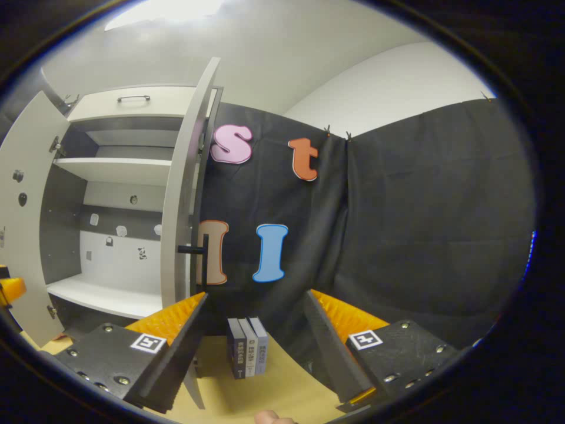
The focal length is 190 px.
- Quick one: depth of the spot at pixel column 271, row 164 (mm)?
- Roughly 881 mm.
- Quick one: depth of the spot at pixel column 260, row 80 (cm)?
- Roughly 148.1 cm.
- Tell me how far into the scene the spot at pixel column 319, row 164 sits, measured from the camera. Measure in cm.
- Roughly 98.7 cm.
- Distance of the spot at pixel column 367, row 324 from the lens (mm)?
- Roughly 89 mm.
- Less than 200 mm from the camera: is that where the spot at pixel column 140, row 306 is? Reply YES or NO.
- NO.
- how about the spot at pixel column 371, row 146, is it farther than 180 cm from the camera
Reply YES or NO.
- NO.
